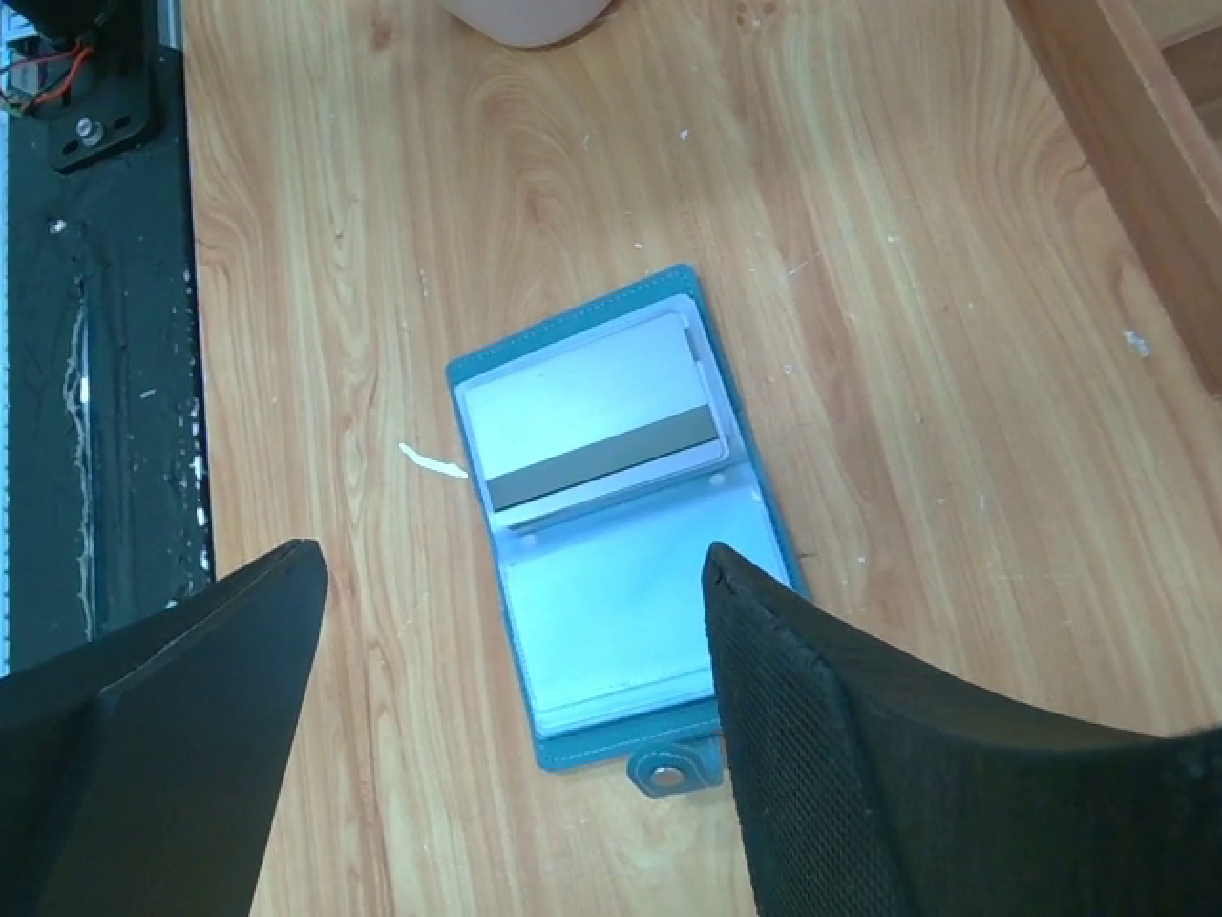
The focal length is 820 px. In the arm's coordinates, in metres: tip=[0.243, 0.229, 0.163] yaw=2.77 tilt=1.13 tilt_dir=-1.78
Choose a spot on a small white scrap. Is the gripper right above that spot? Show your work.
Small white scrap: pixel (451, 469)
Spot straight below the gripper: (653, 604)
Gap right in the picture ≈ -0.082 m
Gap up in the picture ≈ 0.055 m
Picture right, in the arm's axes = (cos(yaw), sin(yaw)) = (cos(2.77), sin(2.77)) = (-0.932, 0.363)
Picture up, in the arm's axes = (-sin(yaw), cos(yaw)) = (-0.363, -0.932)
Move = gap right × picture right + gap up × picture up = -0.082 × (-0.932, 0.363) + 0.055 × (-0.363, -0.932) = (0.056, -0.081) m
Target = tip + move = (0.243, 0.229) + (0.056, -0.081) = (0.299, 0.148) m
Distance to move = √(0.056² + (-0.081)²) = 0.098 m
Lined up (within 0.02 m)? 0.098 ≥ 0.02, so no
